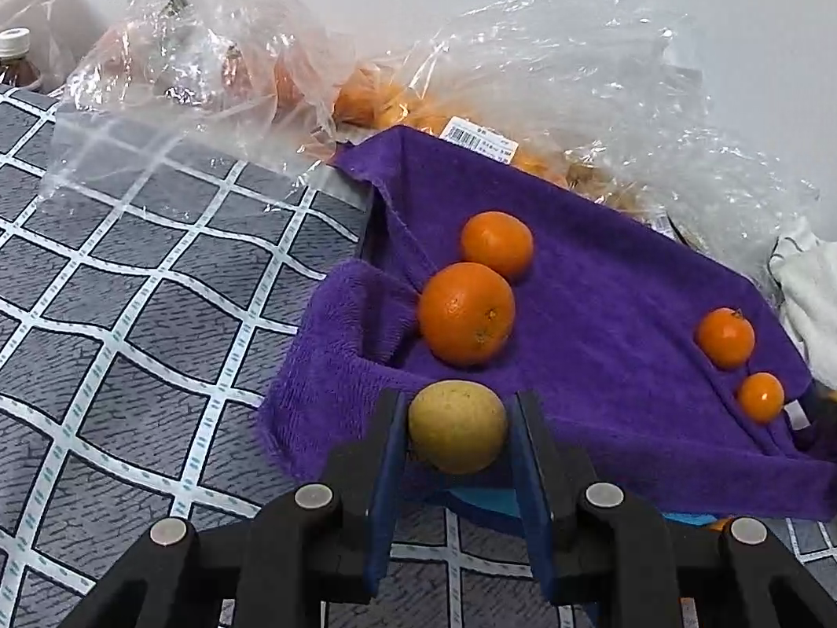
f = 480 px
Operator: is the yellowish fruit at (457,422) down or up from the purple towel at (614,298) in the frame
Robot: down
Operator: Is the large orange at (465,312) narrow enough for a 0.05 m grip? (Y/N)
Robot: Y
Operator: Moving the large orange at (465,312) toward the yellowish fruit at (457,422): up or down, as seen in the picture?
Robot: down
Operator: Toward the large orange at (465,312): must the purple towel at (614,298) shift left or right in the frame?
Robot: left
Operator: If the yellowish fruit at (457,422) stays put, which way does the purple towel at (614,298) go to reach it, right or left?
Robot: left
Operator: So to get the large orange at (465,312) to the yellowish fruit at (457,422), are we moving it closer to the camera or farther from the camera?
Robot: closer
Operator: Which is it for the large orange at (465,312) to reach the purple towel at (614,298): farther from the camera, or closer to it?
Robot: farther
